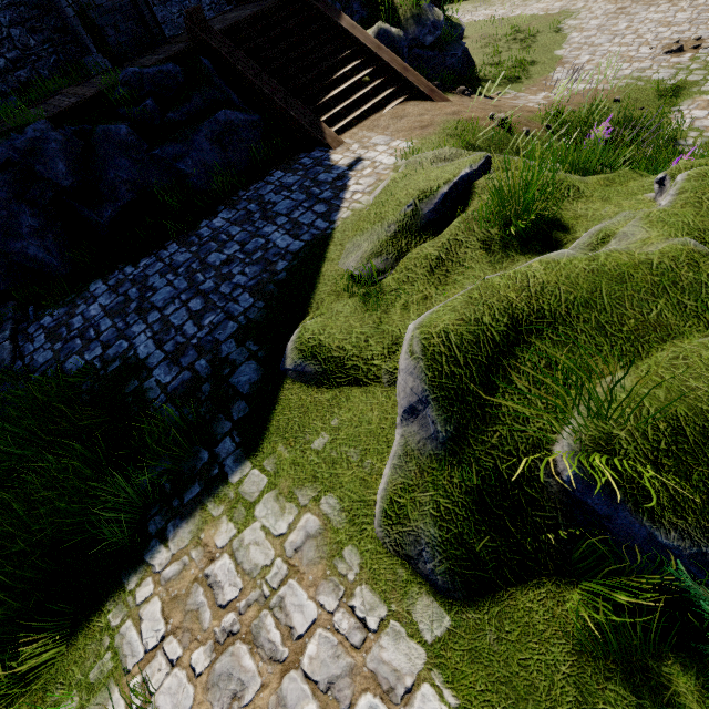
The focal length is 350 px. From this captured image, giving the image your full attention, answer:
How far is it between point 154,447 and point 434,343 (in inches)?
126

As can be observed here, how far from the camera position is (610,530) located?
84.4 inches

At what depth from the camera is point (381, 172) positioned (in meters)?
6.69

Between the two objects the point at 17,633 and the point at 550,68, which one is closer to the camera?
the point at 17,633

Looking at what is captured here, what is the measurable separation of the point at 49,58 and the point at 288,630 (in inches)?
625

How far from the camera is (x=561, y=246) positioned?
398cm

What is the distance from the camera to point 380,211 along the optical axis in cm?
541

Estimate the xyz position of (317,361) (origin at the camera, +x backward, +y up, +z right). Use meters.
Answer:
(-4.02, -0.08, -0.42)

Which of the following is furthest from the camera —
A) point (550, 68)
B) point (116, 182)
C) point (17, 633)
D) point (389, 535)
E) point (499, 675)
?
point (550, 68)

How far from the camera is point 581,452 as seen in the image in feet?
6.96

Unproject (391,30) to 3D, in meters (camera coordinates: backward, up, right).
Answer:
(-9.34, 8.54, 0.98)

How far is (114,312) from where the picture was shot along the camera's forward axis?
19.9 ft

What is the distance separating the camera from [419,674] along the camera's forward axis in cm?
225

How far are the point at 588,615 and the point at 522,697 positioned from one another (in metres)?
0.62

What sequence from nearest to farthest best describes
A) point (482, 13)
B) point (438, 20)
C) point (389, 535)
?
point (389, 535), point (438, 20), point (482, 13)

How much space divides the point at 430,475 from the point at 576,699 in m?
1.39

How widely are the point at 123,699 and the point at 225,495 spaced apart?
5.02ft

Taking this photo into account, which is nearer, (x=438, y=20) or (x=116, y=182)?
(x=116, y=182)

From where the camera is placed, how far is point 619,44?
11.9m

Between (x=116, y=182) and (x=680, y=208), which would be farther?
(x=116, y=182)

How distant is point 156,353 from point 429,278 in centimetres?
399

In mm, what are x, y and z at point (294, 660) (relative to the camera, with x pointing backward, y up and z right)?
(-2484, -2147, -423)

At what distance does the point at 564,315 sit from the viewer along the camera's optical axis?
2.64 meters
